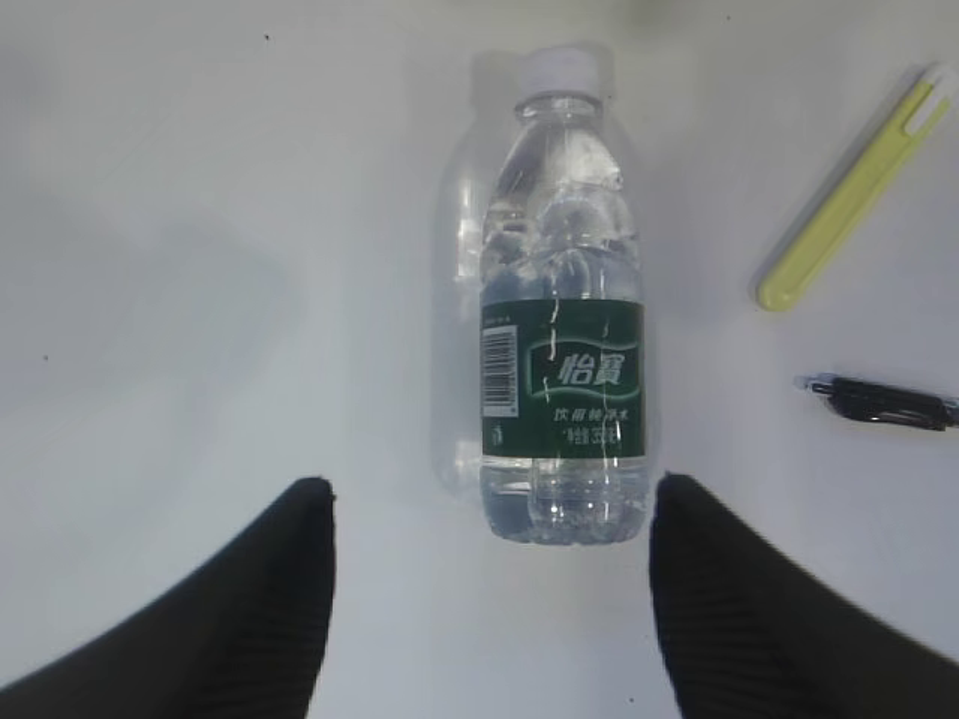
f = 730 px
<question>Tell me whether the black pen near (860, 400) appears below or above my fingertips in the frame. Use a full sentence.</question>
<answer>In the frame, the black pen near (860, 400) is above the fingertips.</answer>
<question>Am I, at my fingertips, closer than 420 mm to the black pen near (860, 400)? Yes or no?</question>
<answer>Yes</answer>
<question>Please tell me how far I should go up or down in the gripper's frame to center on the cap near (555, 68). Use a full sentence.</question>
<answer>The up/down offset of the cap near (555, 68) from the tool axis, in the gripper's frame, is 6.7 cm up.</answer>
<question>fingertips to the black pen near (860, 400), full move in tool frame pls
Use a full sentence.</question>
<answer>The hand-frame displacement from the fingertips to the black pen near (860, 400) is 15.2 cm to the right, 6.1 cm down and 17.3 cm forward.</answer>
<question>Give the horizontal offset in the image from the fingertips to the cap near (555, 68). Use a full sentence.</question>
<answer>Seen from the wrist camera, the cap near (555, 68) is offset from the fingertips by 2.4 cm to the right.</answer>
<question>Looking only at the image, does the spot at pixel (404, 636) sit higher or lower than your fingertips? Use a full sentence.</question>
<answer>In the image, the spot at pixel (404, 636) appears lower than the fingertips.</answer>
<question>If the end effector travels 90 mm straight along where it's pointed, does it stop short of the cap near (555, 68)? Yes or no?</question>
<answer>Yes</answer>
